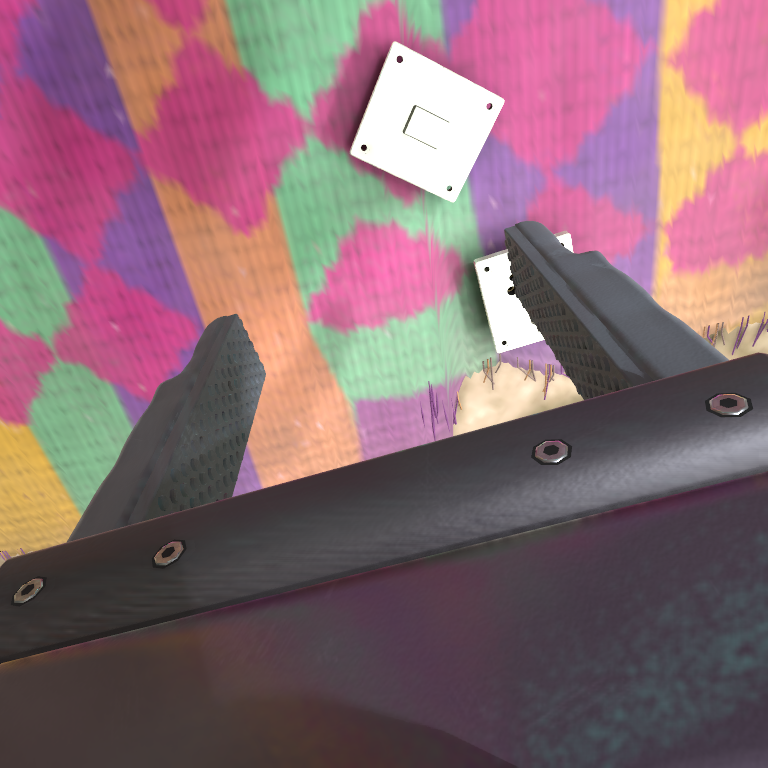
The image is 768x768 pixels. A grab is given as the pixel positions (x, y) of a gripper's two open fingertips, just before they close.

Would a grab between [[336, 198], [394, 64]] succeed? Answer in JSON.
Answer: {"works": false, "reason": "finger_hits_object"}

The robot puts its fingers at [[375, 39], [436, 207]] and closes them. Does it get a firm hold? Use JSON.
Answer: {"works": true}

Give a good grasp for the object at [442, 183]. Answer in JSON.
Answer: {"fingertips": [[348, 86], [490, 157]]}

